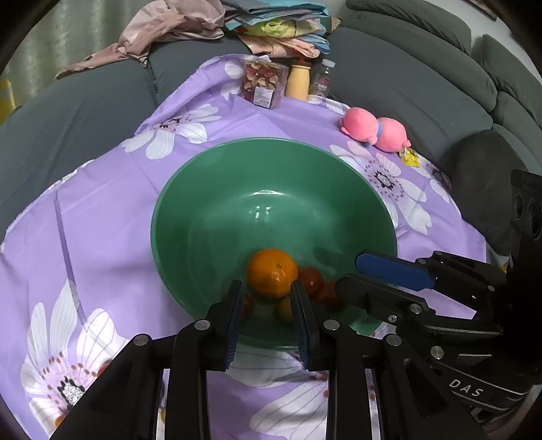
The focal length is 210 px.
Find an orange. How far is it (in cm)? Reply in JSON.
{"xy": [271, 269], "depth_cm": 17.0}
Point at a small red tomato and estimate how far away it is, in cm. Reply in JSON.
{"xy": [311, 277], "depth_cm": 18.7}
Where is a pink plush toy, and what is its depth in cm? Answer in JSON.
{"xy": [386, 133], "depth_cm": 39.7}
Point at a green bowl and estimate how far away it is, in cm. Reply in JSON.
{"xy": [247, 196], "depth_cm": 24.6}
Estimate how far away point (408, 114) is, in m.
0.437
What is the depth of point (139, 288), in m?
0.153
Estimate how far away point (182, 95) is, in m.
0.361
